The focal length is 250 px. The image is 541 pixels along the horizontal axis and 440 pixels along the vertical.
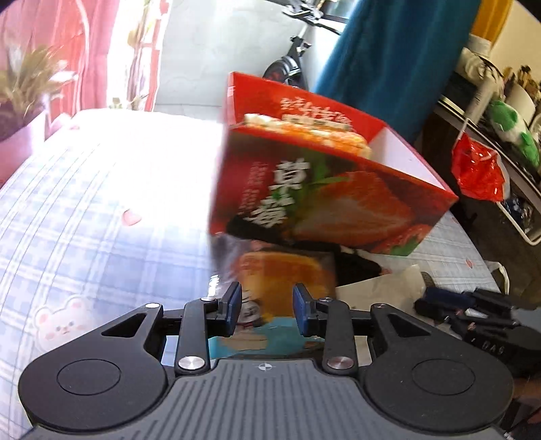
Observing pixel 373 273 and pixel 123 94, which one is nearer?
pixel 373 273

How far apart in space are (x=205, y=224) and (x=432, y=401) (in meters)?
0.269

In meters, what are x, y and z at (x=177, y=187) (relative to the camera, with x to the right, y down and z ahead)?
(-0.115, -0.053, 0.309)

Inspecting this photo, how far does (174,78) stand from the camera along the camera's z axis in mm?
1601

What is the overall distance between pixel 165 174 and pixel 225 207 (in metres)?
0.138

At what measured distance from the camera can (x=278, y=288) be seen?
186mm

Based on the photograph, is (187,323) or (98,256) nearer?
(187,323)

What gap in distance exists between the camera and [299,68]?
1.390 m

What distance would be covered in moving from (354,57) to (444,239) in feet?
1.422

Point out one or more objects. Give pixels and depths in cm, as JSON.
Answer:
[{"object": "snack packet", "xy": [280, 270], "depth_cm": 19.9}, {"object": "bed", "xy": [101, 189], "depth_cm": 26.4}, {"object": "red strawberry box", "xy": [324, 189], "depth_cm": 23.7}]

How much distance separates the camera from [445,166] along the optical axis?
76.0 centimetres

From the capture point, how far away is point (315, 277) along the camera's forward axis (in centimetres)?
20.7

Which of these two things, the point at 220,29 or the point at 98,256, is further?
the point at 220,29

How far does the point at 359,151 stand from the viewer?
291 mm

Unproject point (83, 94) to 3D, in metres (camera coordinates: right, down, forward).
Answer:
(-0.404, -0.295, 0.388)

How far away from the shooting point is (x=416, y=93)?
0.453 meters

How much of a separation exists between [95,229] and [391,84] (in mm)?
619

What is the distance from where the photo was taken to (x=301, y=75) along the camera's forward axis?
4.600 ft
